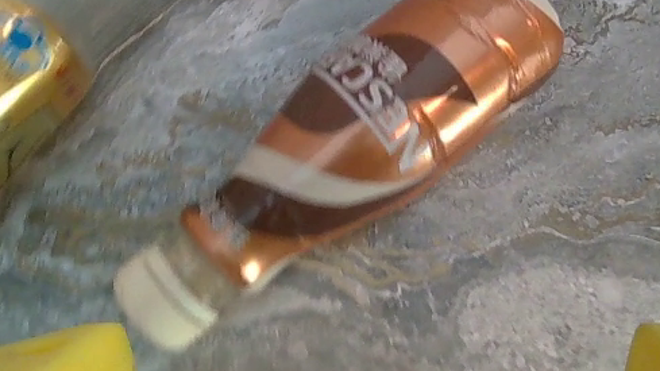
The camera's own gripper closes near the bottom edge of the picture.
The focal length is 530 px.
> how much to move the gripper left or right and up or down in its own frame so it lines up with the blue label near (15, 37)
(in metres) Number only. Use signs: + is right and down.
(-0.103, -0.038)
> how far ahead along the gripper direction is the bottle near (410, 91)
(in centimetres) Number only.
8.3
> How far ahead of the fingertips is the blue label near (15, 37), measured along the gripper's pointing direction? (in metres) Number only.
0.079
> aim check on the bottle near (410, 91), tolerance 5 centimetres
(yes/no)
yes
